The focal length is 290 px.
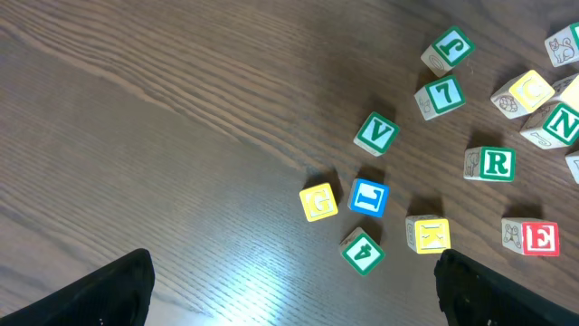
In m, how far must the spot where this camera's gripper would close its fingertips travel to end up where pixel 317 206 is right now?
0.182

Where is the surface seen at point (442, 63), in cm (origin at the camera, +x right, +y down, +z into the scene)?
(14.4, -9.4, 27.7)

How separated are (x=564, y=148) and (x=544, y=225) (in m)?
0.089

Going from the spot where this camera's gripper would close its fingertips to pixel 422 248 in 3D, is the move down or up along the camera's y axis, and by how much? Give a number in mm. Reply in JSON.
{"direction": "down", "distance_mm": 44}

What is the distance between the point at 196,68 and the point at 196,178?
0.401ft

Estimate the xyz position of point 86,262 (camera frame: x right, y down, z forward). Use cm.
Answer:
(-23.0, 11.0, 32.5)

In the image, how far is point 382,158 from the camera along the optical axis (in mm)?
302

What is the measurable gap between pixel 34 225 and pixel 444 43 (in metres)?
0.478

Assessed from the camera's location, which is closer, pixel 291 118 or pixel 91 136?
pixel 291 118

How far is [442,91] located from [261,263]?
24.6 cm

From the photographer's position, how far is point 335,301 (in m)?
0.299

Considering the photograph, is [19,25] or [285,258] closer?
[285,258]

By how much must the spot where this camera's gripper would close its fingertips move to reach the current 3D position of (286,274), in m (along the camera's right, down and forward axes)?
(-0.005, 0.082, 0.209)

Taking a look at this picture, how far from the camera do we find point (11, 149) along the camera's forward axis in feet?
1.117

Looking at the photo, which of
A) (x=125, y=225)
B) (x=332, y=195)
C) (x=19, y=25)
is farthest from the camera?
(x=19, y=25)

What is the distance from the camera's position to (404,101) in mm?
302

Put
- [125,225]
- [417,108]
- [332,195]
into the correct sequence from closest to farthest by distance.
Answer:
[332,195]
[417,108]
[125,225]

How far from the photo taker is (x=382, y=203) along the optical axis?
0.887ft

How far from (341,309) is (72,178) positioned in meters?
0.329

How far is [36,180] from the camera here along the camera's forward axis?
0.336m

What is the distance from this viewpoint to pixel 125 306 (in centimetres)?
8.4

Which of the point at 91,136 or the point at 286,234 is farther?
the point at 91,136

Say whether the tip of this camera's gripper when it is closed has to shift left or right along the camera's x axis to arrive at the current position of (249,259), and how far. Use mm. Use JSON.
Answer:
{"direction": "left", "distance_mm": 44}

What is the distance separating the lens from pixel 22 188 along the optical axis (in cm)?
33.7

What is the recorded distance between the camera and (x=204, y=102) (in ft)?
1.057

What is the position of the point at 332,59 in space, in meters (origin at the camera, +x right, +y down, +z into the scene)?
(0.043, -0.110, 0.312)

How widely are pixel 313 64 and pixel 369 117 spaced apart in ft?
0.288
